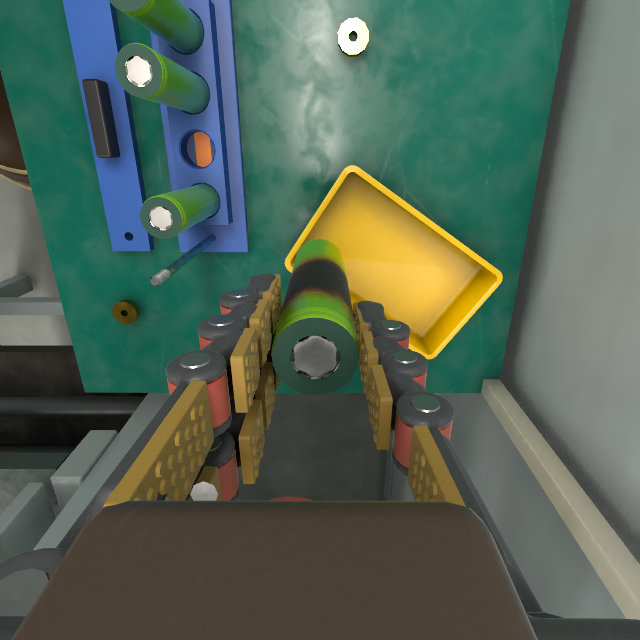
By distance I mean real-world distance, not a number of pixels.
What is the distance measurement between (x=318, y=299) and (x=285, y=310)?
0.049 ft

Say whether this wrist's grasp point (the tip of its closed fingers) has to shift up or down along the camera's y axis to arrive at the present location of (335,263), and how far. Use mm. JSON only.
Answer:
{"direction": "up", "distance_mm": 39}

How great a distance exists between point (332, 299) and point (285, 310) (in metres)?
0.020

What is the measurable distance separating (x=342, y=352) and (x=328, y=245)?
0.125 metres

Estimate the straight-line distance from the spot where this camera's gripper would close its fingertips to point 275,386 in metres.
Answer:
0.027

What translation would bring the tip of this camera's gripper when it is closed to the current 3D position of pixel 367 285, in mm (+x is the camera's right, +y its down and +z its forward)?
(58, -49, 323)

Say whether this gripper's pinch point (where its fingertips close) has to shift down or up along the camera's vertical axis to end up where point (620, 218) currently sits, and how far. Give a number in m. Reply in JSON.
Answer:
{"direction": "up", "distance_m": 0.092}

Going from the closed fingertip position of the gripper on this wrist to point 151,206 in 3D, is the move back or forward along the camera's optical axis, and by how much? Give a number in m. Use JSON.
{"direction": "forward", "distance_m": 0.149}

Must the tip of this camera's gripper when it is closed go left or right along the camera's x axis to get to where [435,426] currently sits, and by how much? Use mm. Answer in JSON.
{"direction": "right", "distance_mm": 30}

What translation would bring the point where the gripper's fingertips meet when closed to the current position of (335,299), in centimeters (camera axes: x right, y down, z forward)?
(0.8, -1.6, 0.1)

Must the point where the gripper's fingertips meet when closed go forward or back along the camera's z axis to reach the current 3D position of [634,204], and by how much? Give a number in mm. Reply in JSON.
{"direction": "forward", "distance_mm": 155}

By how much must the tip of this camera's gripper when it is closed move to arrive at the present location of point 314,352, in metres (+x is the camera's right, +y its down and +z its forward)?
(-0.001, 0.004, -0.016)

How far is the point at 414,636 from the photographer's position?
2.3cm

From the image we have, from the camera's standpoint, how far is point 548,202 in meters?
0.450

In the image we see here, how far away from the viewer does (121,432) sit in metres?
0.581

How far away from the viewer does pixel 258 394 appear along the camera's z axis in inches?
5.61

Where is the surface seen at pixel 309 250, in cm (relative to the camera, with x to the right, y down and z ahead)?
(-0.6, -4.2, 24.8)

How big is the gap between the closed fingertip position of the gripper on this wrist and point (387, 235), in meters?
0.327

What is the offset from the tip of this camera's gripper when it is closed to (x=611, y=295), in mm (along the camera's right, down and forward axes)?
(251, -29, 182)

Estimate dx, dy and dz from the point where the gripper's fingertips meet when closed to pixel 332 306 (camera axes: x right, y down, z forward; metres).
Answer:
(0.006, -0.013, -0.009)
